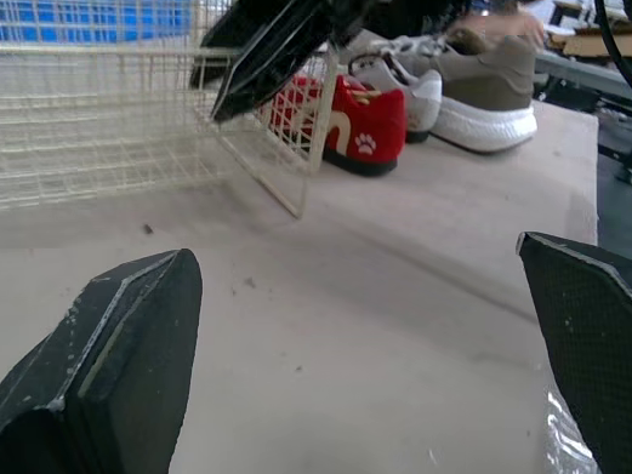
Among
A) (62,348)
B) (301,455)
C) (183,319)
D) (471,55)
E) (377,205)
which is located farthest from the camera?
(471,55)

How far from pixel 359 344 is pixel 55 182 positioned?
0.674 feet

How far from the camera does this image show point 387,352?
218 mm

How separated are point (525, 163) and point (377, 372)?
34.1 centimetres

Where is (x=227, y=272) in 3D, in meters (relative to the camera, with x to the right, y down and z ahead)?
(-0.045, 0.018, 0.246)

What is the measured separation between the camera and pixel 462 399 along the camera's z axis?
201 mm

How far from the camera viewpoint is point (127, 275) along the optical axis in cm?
7.6

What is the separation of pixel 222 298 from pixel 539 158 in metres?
0.387

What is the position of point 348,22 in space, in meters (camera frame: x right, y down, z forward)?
(0.016, -0.103, 0.227)

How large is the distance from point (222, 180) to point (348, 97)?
118 millimetres

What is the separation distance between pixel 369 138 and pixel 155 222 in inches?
6.95

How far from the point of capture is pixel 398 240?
304 millimetres

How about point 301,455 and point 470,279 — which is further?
point 470,279

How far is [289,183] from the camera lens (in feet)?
1.088

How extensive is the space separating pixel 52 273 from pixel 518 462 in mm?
212

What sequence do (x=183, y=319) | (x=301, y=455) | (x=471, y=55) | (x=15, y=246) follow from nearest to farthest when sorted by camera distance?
(x=183, y=319) < (x=301, y=455) < (x=15, y=246) < (x=471, y=55)

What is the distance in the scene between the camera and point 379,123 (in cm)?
36.5

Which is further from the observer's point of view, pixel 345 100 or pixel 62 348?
pixel 345 100

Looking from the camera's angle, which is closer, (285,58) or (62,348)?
(62,348)

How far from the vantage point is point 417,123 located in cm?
45.1

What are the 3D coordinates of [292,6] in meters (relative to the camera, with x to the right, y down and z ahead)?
(-0.011, -0.106, 0.219)

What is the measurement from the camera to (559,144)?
1.760 feet

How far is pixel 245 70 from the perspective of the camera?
23.0 cm
